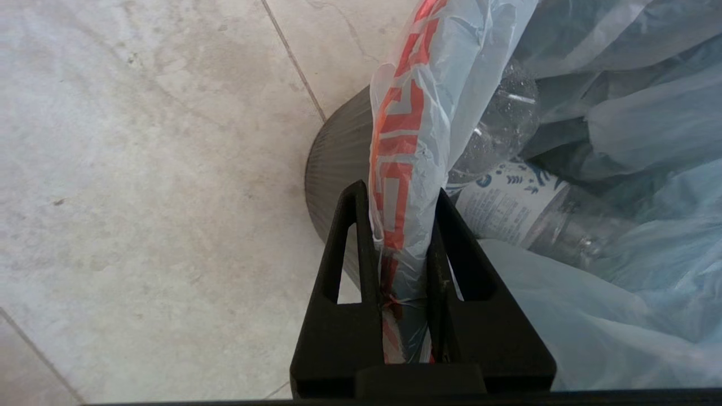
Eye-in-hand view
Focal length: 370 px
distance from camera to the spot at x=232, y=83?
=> approx. 362 millimeters
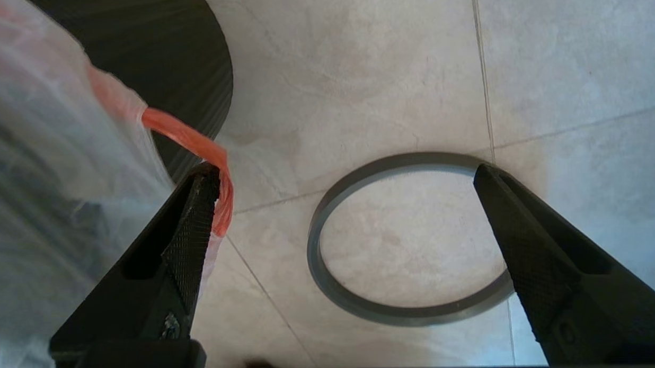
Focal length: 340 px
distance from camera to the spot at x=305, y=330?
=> approx. 476 millimeters
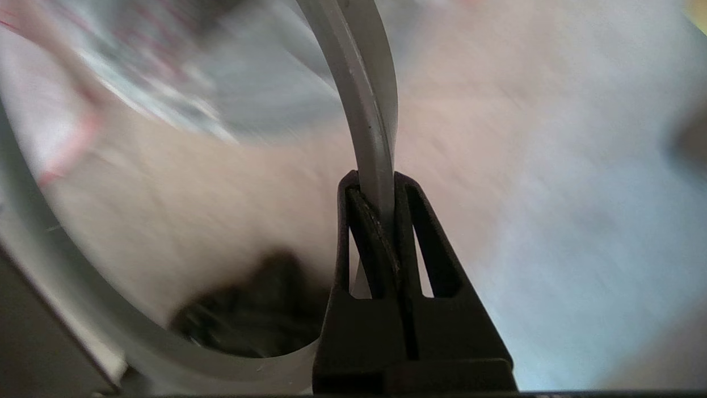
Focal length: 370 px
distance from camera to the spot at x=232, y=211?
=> approx. 637 millimeters
